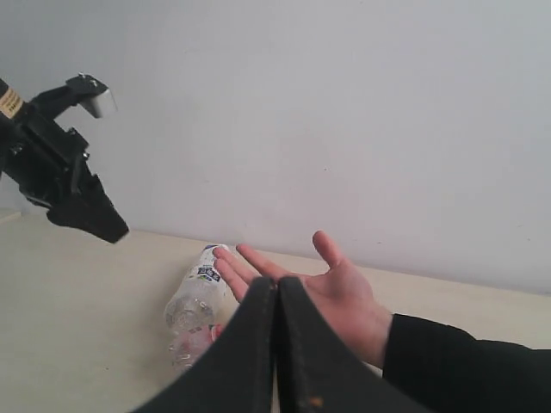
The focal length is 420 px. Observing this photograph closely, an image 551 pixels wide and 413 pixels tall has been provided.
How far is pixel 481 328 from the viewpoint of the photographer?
1.858 ft

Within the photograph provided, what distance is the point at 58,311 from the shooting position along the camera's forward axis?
24.29 inches

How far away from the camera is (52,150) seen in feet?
1.144

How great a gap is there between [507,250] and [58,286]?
2.307 ft

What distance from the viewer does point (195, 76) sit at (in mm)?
730

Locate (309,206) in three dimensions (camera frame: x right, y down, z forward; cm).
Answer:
(6.2, 2.7, 74.0)

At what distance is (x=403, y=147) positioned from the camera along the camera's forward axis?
0.651 metres

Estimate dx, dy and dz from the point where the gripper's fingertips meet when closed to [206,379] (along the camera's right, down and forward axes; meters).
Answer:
(-0.011, -0.001, -0.051)

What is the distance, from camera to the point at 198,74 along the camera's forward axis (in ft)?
2.384

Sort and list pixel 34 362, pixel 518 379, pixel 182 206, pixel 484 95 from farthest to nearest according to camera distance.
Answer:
pixel 182 206 → pixel 484 95 → pixel 34 362 → pixel 518 379

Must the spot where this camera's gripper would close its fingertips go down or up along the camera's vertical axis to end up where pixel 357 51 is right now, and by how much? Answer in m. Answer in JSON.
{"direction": "up", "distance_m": 0.236}

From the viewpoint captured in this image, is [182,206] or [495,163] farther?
[182,206]

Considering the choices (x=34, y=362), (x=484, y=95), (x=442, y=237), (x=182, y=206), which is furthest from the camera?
(x=182, y=206)

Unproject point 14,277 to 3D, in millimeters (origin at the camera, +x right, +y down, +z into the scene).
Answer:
(-431, 144, 710)

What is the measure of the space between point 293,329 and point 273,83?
2.072ft

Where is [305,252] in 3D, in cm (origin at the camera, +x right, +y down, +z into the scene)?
(5.7, 11.3, 77.6)

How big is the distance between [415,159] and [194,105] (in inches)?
15.14

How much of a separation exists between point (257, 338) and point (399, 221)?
2.117ft

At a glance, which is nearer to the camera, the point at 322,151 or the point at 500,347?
the point at 500,347

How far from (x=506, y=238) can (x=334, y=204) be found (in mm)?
264

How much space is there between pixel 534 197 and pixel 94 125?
0.774 m

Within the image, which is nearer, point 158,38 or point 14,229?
point 158,38

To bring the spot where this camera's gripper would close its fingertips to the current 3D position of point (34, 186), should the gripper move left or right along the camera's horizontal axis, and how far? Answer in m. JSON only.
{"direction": "left", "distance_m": 0.198}

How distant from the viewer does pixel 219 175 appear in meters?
0.782

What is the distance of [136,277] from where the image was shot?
0.708m

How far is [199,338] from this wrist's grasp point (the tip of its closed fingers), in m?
0.368

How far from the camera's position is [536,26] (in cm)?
54.1
